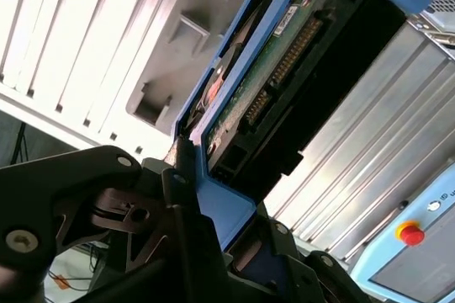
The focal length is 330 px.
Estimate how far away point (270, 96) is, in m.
0.118
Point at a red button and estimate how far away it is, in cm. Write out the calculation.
Pixel: (411, 234)
Opposite edges: (404, 228), (420, 242)
Apparent size = √((420 - 404)² + (242 - 228)²) = 21 px
Real size ≈ 3.2 cm
Depth = focal length × real size / apparent size = 330 × 3.2 / 21 = 50.3 cm
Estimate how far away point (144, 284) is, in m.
0.076
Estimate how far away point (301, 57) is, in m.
0.110
